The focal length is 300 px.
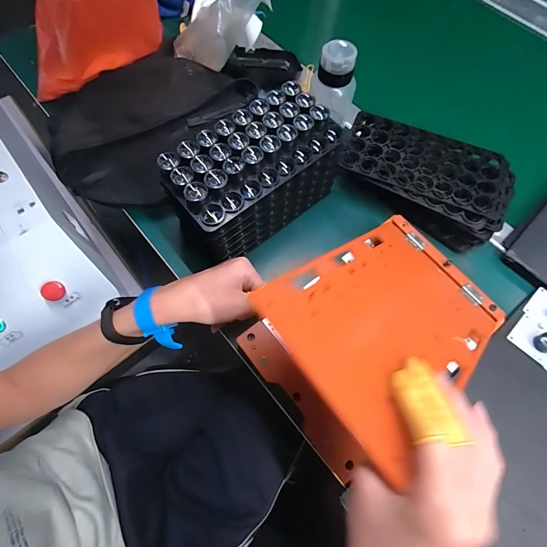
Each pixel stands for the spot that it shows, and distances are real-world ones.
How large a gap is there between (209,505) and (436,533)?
324 mm

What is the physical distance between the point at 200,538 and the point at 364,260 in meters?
0.392

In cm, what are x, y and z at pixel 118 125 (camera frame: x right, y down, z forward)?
(-21.5, -20.6, 42.2)

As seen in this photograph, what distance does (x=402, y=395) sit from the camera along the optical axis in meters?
0.211

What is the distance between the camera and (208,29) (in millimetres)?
436

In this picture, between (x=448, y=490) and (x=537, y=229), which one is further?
(x=537, y=229)

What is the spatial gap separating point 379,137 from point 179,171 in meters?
0.264

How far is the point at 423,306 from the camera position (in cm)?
29.8

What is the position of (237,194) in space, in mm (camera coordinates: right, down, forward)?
(-37, -80, 308)

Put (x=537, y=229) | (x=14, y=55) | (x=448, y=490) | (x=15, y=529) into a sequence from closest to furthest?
(x=448, y=490)
(x=15, y=529)
(x=537, y=229)
(x=14, y=55)

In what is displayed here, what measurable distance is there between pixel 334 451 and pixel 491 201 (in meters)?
0.338

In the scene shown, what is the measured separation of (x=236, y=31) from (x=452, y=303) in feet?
1.611

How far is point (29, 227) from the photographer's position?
432 millimetres

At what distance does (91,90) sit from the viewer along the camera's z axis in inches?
17.09

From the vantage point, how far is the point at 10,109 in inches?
30.59

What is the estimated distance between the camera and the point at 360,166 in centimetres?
38.3

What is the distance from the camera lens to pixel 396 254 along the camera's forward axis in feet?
1.094

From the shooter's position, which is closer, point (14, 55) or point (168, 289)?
point (168, 289)

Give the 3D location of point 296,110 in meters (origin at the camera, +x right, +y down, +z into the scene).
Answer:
(0.025, -0.179, 0.332)

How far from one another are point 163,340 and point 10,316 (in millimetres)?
292

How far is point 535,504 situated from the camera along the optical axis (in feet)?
0.993

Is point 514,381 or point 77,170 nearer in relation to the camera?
point 514,381

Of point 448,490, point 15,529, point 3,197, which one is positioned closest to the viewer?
point 448,490
